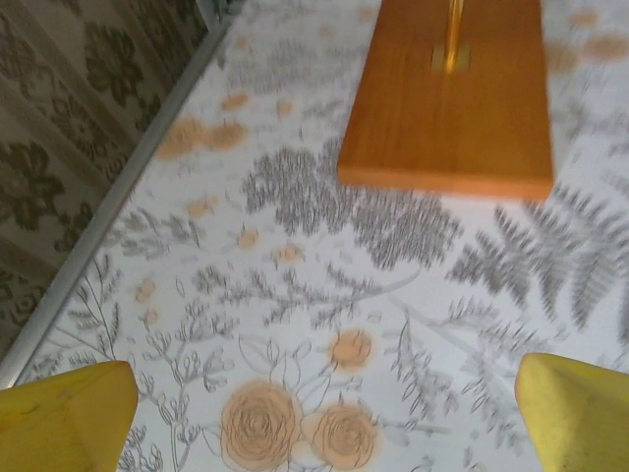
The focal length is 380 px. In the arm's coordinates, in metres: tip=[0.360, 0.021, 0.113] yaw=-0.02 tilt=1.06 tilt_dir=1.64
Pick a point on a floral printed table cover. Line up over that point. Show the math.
Floral printed table cover: pixel (307, 324)
Spot straight below the gripper: (357, 431)
Error right in the picture ≈ -0.024 m
Error up in the picture ≈ 0.052 m
Picture right, in the arm's axes = (cos(yaw), sin(yaw)) = (cos(-0.02), sin(-0.02)) = (1.000, -0.020)
Picture up, in the arm's axes = (-sin(yaw), cos(yaw)) = (0.020, 1.000)
Move = error right * picture right + error up * picture up = -0.024 * (1.000, -0.020) + 0.052 * (0.020, 1.000) = (-0.023, 0.052) m
Goal = tip + move = (0.360, 0.021) + (-0.023, 0.052) = (0.337, 0.073) m
Distance to move = sqrt((-0.023)^2 + 0.052^2) = 0.057 m
Lined up to begin with (within 0.02 m)? 0.057 >= 0.02, so no
